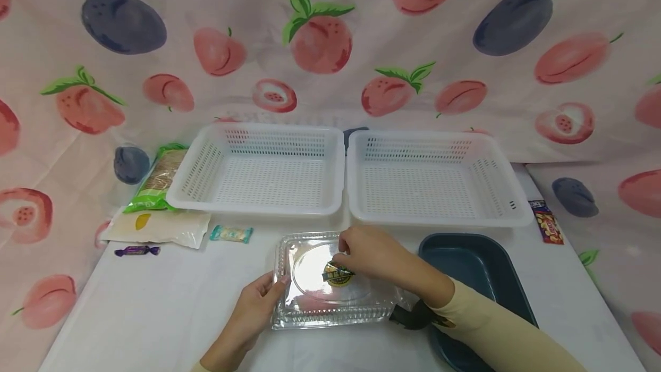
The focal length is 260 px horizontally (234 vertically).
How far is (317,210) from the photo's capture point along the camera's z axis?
0.599 m

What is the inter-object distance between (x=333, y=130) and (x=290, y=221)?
258 millimetres

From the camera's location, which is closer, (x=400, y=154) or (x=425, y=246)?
(x=425, y=246)

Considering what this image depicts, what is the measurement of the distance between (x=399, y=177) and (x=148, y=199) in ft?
1.968

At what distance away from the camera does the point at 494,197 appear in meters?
0.565

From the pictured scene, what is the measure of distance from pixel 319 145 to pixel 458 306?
0.486 m

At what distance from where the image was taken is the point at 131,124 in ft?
1.838

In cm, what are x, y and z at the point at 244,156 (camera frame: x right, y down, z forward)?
(-23.4, -8.9, 68.7)

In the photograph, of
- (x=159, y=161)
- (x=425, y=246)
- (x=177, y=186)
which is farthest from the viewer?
(x=159, y=161)

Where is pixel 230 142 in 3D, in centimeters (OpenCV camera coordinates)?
(-26.2, -12.6, 66.6)

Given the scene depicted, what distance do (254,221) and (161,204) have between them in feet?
0.722

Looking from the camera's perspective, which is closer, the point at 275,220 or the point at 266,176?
the point at 275,220

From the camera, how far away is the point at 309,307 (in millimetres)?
427

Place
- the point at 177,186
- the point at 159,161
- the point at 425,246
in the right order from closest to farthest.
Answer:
the point at 177,186
the point at 425,246
the point at 159,161

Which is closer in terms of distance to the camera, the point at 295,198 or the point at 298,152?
the point at 295,198

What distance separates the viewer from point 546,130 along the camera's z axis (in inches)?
21.69

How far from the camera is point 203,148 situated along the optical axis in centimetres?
60.1

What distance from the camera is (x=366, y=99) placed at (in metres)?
0.532

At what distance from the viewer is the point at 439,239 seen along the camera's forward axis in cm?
56.4

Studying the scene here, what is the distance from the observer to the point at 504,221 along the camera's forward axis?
0.531 metres

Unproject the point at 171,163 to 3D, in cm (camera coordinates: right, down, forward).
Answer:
(-40.4, -6.2, 64.3)

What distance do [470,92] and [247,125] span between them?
50.7cm

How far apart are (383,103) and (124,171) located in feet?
2.011
